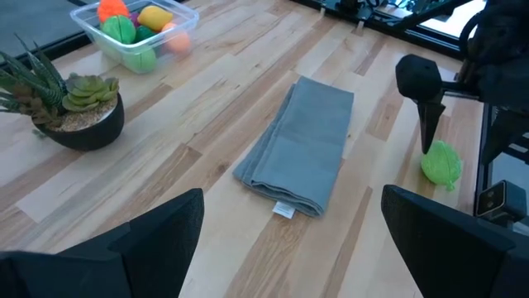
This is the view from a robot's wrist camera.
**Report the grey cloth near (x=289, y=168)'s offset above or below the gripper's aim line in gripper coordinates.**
Down 88 millimetres

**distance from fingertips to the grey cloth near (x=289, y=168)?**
Approximately 251 millimetres

